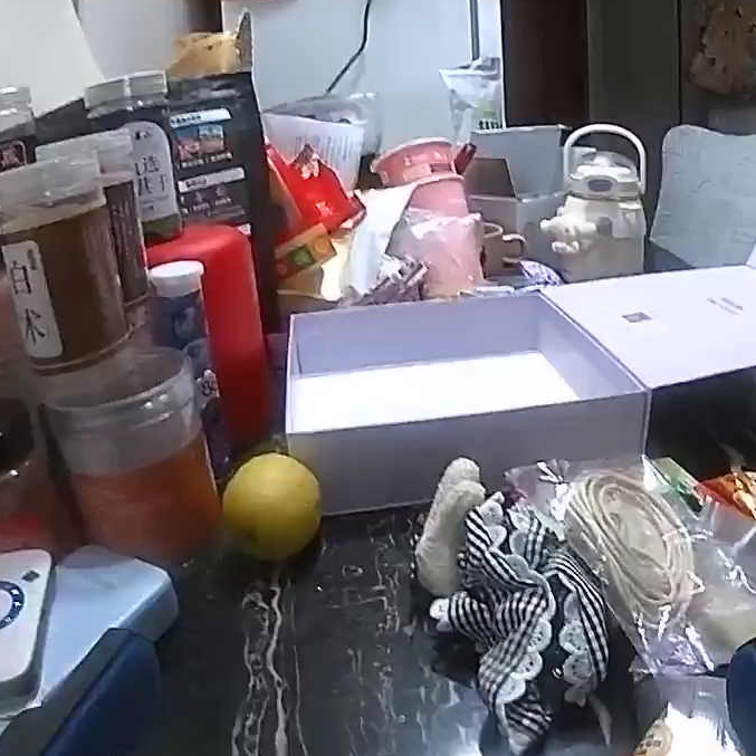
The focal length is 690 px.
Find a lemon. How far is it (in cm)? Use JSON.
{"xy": [270, 505], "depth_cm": 34.5}
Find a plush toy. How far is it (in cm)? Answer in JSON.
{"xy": [452, 519], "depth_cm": 31.3}
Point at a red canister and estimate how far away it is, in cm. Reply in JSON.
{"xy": [220, 329], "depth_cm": 44.0}
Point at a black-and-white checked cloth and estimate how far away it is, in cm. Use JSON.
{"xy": [528, 620], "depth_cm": 26.0}
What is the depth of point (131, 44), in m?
0.80
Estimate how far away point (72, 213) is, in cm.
28.0
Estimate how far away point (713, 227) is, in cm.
92.5
